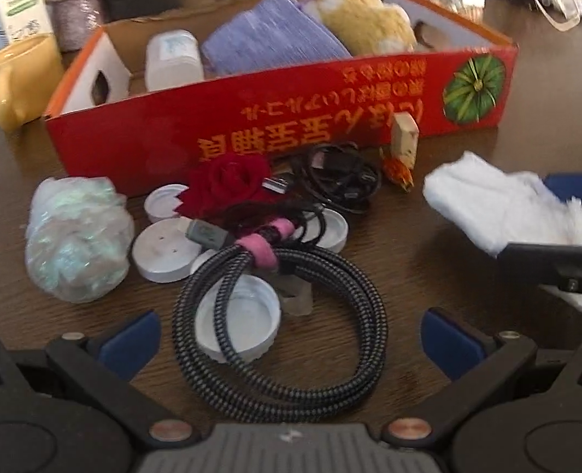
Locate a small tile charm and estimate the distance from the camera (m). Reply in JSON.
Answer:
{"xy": [404, 135], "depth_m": 0.243}

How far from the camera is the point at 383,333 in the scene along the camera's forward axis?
166 millimetres

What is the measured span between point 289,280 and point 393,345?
0.057 metres

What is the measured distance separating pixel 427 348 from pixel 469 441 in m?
0.079

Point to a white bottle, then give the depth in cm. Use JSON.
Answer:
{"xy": [172, 59], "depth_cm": 26.4}

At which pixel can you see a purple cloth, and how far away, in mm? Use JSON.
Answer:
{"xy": [268, 37], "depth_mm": 299}

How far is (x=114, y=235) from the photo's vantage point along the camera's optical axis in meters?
0.185

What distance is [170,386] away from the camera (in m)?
0.167

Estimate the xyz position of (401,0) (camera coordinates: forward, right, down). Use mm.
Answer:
(380, 122, -255)

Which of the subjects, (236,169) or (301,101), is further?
(301,101)

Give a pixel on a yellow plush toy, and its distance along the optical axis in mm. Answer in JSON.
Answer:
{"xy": [366, 15], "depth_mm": 275}

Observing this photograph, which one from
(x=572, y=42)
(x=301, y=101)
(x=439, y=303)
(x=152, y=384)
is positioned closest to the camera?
(x=152, y=384)

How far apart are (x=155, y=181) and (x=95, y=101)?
107mm

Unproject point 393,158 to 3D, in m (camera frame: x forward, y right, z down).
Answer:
(0.254, 0.066, -0.050)

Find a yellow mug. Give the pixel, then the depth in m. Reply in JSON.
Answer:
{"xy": [19, 81], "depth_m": 0.332}

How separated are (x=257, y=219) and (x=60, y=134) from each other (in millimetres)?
129

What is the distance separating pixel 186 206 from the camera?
22.0 cm

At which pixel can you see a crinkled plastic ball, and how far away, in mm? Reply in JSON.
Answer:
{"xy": [79, 239], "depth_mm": 174}

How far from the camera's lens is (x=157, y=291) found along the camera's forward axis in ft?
0.673

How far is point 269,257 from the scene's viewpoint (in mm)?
187

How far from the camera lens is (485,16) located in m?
0.556

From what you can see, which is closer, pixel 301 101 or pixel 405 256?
pixel 405 256

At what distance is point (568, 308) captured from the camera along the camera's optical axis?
17.5cm
